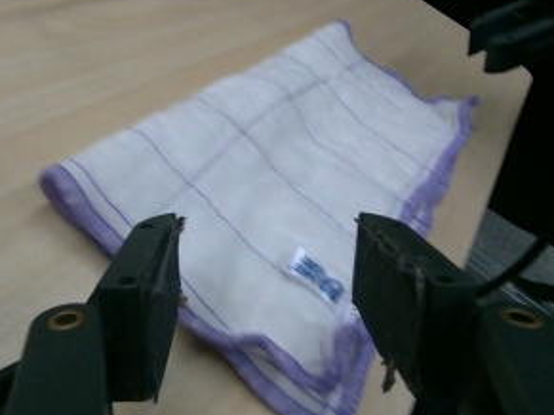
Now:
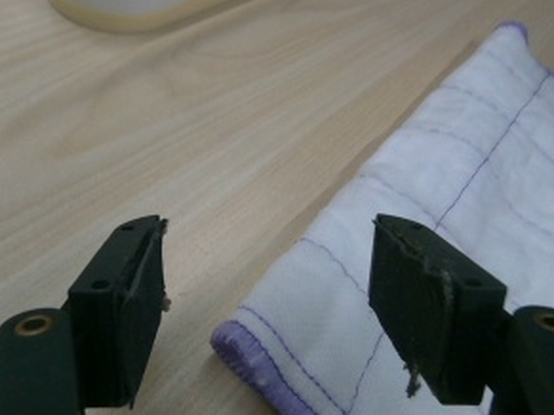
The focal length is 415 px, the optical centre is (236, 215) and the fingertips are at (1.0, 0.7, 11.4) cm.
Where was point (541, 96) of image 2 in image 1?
[353, 70]
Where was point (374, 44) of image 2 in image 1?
[230, 25]
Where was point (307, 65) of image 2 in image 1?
[169, 32]
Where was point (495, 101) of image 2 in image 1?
[312, 67]
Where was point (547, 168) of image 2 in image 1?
[345, 114]
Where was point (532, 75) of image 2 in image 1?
[348, 56]
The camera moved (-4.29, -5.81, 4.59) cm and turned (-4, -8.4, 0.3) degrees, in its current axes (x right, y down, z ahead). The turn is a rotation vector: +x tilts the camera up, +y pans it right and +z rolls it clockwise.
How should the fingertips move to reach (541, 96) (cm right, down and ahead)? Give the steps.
In image 1: (353, 70)
Lens distortion: small
Without the rotation = (353, 70) rotated by (4, 8.4, -0.3) degrees = (426, 27)
Parallax in x = 426 - 541 = -115 px
Pixels from centre = 426 - 236 = 190 px
Depth = (focal length * move right - pixels from centre * move ahead) / parallax = (415 * (-4.29) - 190 * 4.59) / (-115) = (-1780.35 - 872.1) / (-115) = -2652.45 / (-115) = 23.1 cm
Right of the camera: about 17.2 cm
Down from the camera: about -6.7 cm
From the fingertips = (right, down, depth) - fingertips = (17.2, -6.7, 23.1) - (1.0, 0.7, 11.4) = (16.2, -7.4, 11.7) cm
Is that point where the fingertips would close? no
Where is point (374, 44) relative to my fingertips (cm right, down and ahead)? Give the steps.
In image 1: (230, 25)
Lens distortion: small
Without the rotation = (230, 25) rotated by (4, 8.4, -0.3) degrees = (291, -13)
Parallax in x = 291 - 374 = -83 px
Pixels from centre = 291 - 236 = 55 px
Depth = (focal length * move right - pixels from centre * move ahead) / parallax = (415 * (-4.29) - 55 * 4.59) / (-83) = (-1780.35 - 252.45) / (-83) = -2032.8 / (-83) = 24.5 cm
Right of the camera = (x - centre x) * depth / focal length = (374 - 236) * 24.5 / 415 = 8.1 cm
Down from the camera = (y - centre y) * depth / focal length = (44 - 215) * 24.5 / 415 = -10.1 cm
From the fingertips = (right, down, depth) - fingertips = (8.1, -10.1, 24.5) - (1.0, 0.7, 11.4) = (7.1, -10.8, 13.1) cm
Is that point where the fingertips would close? no
